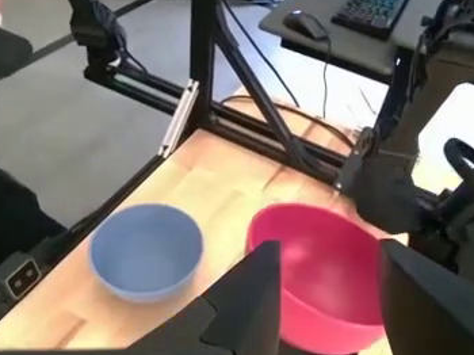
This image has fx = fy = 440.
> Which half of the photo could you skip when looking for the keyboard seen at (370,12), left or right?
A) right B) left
B
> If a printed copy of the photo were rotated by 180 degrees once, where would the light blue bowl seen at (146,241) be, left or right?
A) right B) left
A
